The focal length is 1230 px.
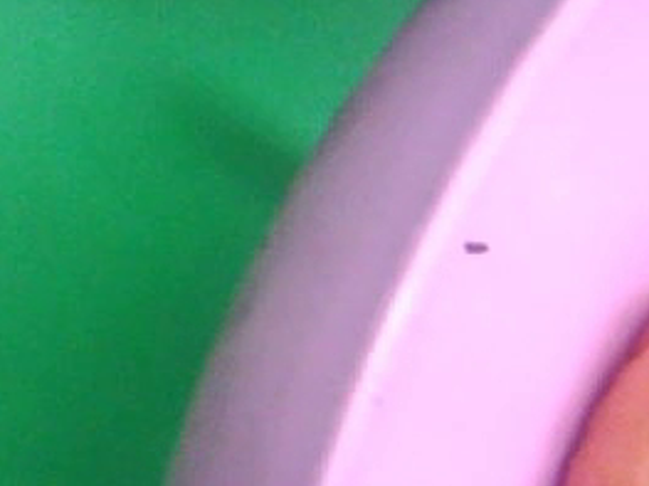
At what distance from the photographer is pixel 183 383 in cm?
27.7

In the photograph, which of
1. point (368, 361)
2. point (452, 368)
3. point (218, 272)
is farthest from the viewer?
point (218, 272)

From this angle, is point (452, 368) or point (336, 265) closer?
point (336, 265)

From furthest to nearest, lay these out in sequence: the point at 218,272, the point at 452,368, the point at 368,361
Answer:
the point at 218,272, the point at 452,368, the point at 368,361

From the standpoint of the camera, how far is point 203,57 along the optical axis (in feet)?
0.886

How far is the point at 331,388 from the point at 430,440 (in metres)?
0.056

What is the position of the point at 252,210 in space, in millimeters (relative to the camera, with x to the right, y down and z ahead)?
(-17, -8, 288)

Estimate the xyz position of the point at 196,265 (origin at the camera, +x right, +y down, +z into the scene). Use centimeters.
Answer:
(-2.9, 0.5, 27.6)

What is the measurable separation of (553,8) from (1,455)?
0.179 metres

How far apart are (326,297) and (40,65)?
16.5 cm

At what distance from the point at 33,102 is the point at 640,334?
5.09 inches

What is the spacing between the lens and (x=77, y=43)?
24.4 centimetres

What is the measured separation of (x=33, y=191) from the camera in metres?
0.239

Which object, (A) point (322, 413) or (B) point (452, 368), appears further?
(B) point (452, 368)

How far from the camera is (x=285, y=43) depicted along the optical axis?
288 mm

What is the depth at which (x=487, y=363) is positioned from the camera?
0.461 feet

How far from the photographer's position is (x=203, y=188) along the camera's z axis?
275mm

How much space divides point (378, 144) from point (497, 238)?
1.90 inches

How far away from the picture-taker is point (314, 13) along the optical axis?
0.295 meters

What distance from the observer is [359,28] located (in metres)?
0.306

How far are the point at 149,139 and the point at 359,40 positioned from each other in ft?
0.228

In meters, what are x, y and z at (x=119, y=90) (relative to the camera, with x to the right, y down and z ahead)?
(-0.042, -0.032, 0.253)
